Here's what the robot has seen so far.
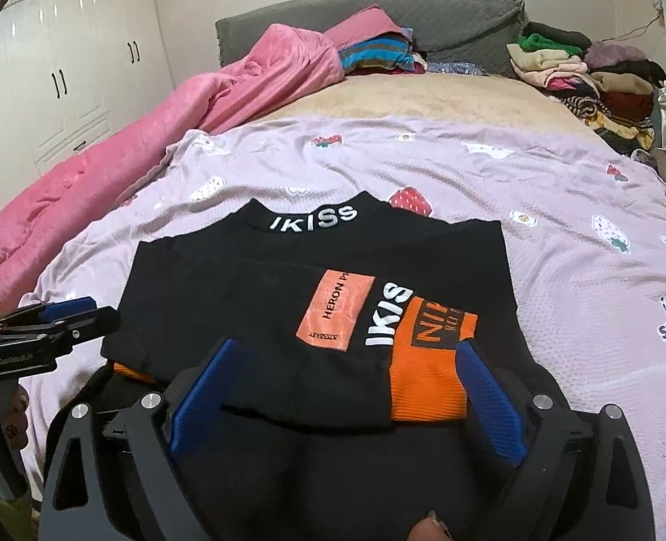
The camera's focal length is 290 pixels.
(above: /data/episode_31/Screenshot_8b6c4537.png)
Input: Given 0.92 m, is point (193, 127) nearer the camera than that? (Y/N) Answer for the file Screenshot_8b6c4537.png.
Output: Y
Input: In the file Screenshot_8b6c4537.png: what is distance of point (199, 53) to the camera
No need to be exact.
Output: 1.77 m
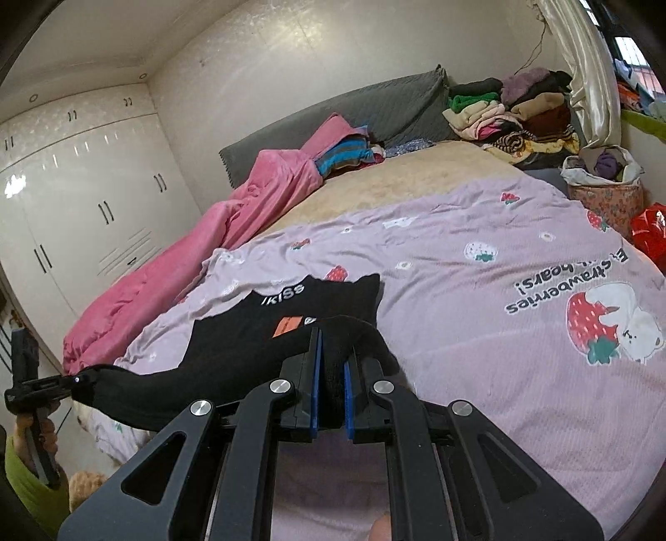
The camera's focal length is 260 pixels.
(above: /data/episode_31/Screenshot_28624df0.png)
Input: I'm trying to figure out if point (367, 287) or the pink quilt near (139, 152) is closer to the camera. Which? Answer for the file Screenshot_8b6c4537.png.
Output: Point (367, 287)
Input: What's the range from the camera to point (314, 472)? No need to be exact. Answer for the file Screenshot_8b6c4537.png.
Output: 0.14 m
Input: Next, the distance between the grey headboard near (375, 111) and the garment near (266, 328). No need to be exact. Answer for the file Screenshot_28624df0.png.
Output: 1.96 m
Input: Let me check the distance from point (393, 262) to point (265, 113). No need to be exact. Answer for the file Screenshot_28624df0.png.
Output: 2.32 m
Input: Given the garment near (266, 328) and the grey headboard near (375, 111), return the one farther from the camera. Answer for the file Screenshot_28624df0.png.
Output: The grey headboard
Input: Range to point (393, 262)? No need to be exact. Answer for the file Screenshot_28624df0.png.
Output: 0.48 m
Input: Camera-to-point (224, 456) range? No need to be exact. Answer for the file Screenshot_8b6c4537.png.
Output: 0.15 m
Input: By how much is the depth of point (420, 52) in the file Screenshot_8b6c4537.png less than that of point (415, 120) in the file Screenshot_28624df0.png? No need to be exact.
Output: 0.31 m
